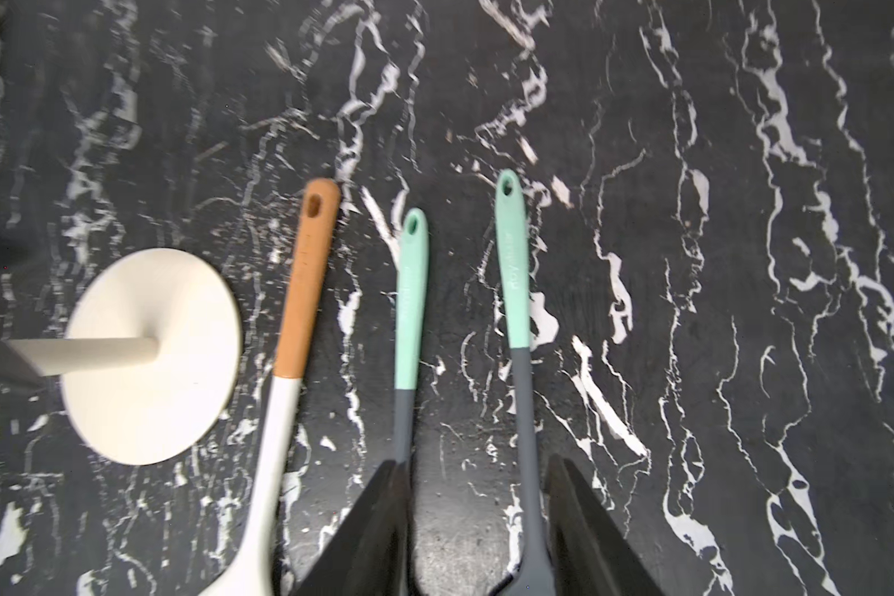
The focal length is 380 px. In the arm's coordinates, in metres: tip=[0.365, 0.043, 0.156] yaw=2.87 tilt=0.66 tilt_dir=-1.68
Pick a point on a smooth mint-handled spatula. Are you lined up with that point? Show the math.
Smooth mint-handled spatula: pixel (540, 569)
Going straight down, the gripper lands at: (507, 397)
Error right in the picture ≈ 0.018 m
Error up in the picture ≈ -0.083 m
Picture right, in the arm's axes = (cos(yaw), sin(yaw)) = (cos(2.87), sin(2.87)) = (-0.963, 0.268)
Picture up, in the arm's axes = (-sin(yaw), cos(yaw)) = (-0.268, -0.963)
Move = error right × picture right + error up × picture up = 0.018 × (-0.963, 0.268) + (-0.083) × (-0.268, -0.963) = (0.005, 0.085) m
New position = tip + move = (0.365, 0.043) + (0.005, 0.085) = (0.370, 0.128) m
Length of the move = √(0.005² + 0.085²) = 0.085 m
Lined up (within 0.02 m)? 0.085 ≥ 0.02, so no
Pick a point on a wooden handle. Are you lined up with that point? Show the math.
Wooden handle: pixel (320, 196)
Going straight down, the gripper lands at: (507, 397)
Error right in the picture ≈ -0.123 m
Error up in the picture ≈ 0.120 m
Picture right, in the arm's axes = (cos(yaw), sin(yaw)) = (cos(2.87), sin(2.87)) = (-0.963, 0.268)
Picture up, in the arm's axes = (-sin(yaw), cos(yaw)) = (-0.268, -0.963)
Move = error right × picture right + error up × picture up = -0.123 × (-0.963, 0.268) + 0.120 × (-0.268, -0.963) = (0.086, -0.149) m
New position = tip + move = (0.365, 0.043) + (0.086, -0.149) = (0.451, -0.106) m
Length of the move = √(0.086² + (-0.149)²) = 0.172 m
Lined up (within 0.02 m)? 0.172 ≥ 0.02, so no
